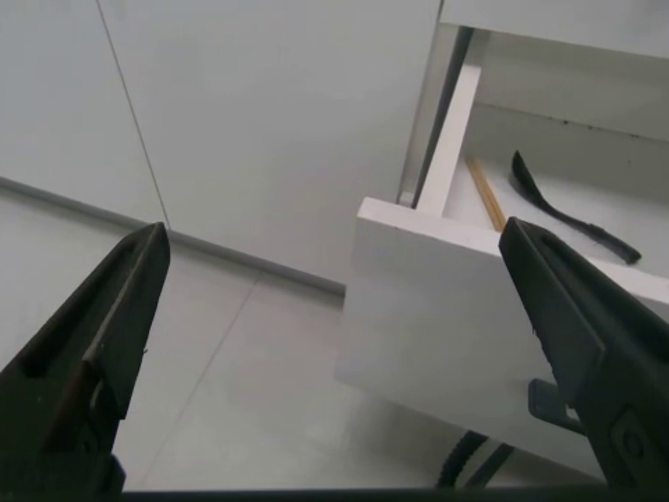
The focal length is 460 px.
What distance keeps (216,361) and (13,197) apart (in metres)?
0.609

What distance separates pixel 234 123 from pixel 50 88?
28.6 cm

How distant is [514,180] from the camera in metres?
0.535

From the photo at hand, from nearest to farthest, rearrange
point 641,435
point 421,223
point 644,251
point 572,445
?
point 641,435
point 421,223
point 572,445
point 644,251

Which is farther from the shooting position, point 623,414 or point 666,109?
point 666,109

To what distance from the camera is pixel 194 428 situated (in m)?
0.676

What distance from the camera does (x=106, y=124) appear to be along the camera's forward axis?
0.618 metres

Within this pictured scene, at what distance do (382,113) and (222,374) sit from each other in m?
0.488

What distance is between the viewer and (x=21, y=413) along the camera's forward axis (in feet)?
0.215

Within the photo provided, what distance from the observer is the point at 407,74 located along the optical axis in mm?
438

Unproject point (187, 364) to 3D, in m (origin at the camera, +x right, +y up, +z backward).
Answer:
(-0.247, -0.189, -0.730)

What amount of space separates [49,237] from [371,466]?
2.437ft

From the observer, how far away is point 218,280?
83.5 centimetres

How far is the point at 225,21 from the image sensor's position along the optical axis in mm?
454

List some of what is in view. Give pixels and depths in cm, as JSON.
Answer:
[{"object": "spoon", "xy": [570, 216], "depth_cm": 49.7}]

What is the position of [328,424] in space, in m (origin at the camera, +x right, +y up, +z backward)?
(-0.013, -0.270, -0.698)

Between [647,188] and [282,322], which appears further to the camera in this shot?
[282,322]

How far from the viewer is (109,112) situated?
1.969 feet
